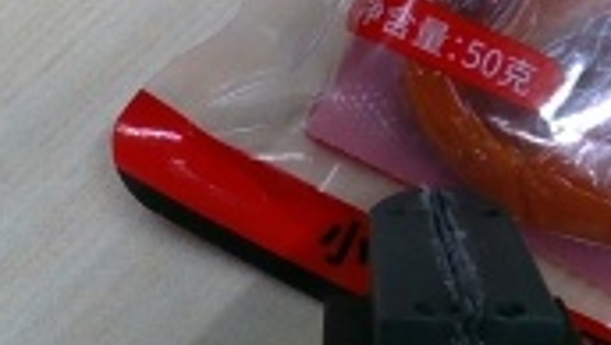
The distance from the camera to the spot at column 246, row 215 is 11 cm.
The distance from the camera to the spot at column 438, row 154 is 9 cm.
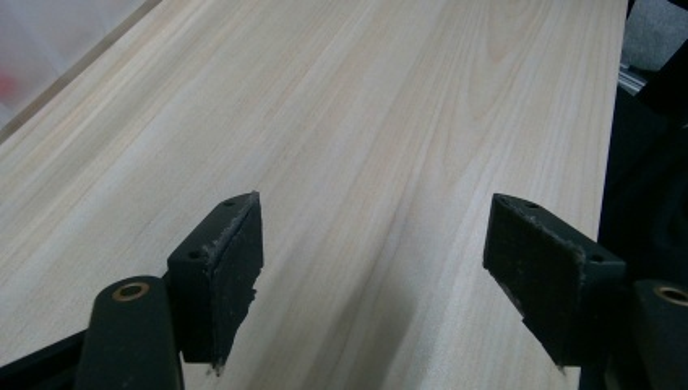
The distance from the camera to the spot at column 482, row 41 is 19 cm.
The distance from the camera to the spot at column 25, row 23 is 11 cm.
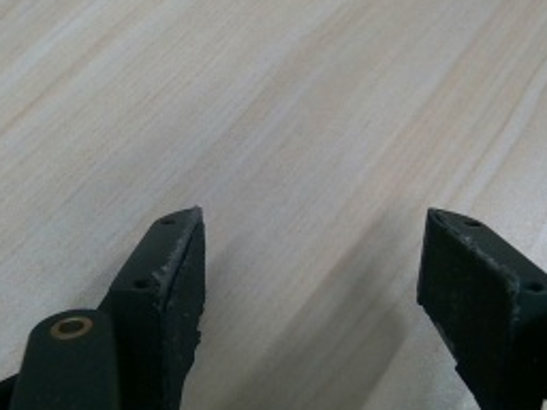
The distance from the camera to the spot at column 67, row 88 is 13 cm.
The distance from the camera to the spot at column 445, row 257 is 8 cm.
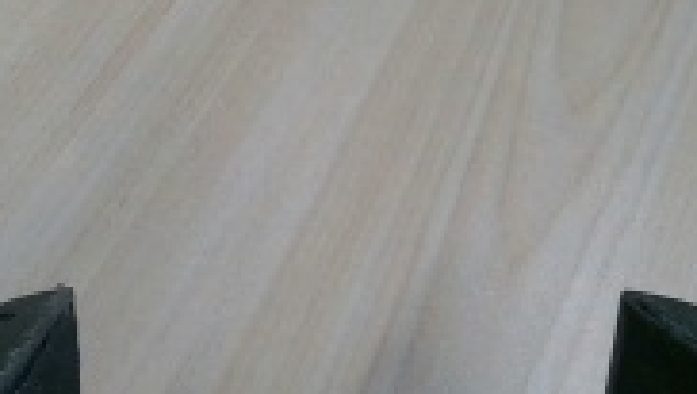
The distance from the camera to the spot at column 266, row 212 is 15 cm.
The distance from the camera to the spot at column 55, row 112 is 15 cm.
